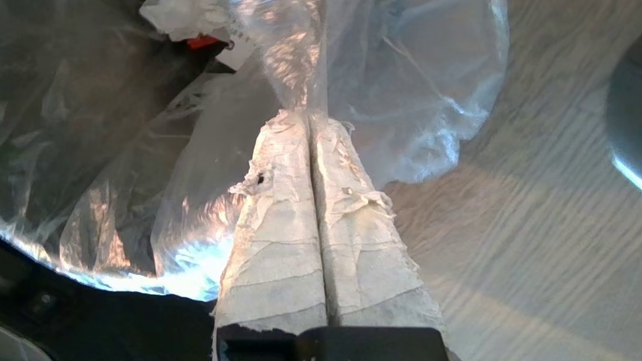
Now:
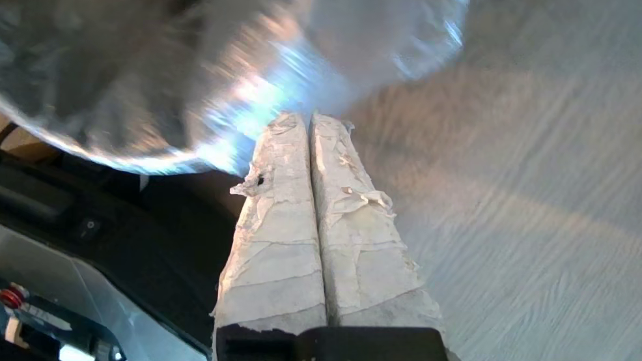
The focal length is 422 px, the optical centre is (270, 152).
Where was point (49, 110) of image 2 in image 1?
[21, 213]
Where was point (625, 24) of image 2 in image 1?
[583, 147]
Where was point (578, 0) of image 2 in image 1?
[542, 121]
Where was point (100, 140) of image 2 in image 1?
[69, 253]
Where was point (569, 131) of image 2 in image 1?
[531, 239]
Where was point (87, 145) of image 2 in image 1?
[55, 257]
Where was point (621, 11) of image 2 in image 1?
[579, 135]
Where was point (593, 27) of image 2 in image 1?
[555, 146]
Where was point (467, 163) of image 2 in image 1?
[434, 259]
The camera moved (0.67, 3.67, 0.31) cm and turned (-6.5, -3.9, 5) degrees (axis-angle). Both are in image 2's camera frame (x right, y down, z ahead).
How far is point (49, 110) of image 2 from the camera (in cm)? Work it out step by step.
Same point in image 1: (21, 213)
Lens distortion: small
With the camera's turn undone = (21, 213) rotated by (6.5, 3.9, -5) degrees = (65, 183)
Shift in y = 183 − 110 = 73 px
Pixels from centre = 183 − 152 = 31 px
Depth = (focal length × move down − pixels from centre × move ahead) / shift = (422 × 3.67 − 31 × 0.31) / 73 = (1548.74 − 9.61) / 73 = 1539.13 / 73 = 21.1 cm
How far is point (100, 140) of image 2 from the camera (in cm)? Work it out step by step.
Same point in image 1: (69, 253)
Lens distortion: small
With the camera's turn undone = (69, 253) rotated by (6.5, 3.9, -5) degrees = (114, 216)
Shift in y = 216 − 140 = 76 px
Pixels from centre = 216 − 152 = 64 px
Depth = (focal length × move down − pixels from centre × move ahead) / shift = (422 × 3.67 − 64 × 0.31) / 76 = (1548.74 − 19.84) / 76 = 1528.9 / 76 = 20.1 cm
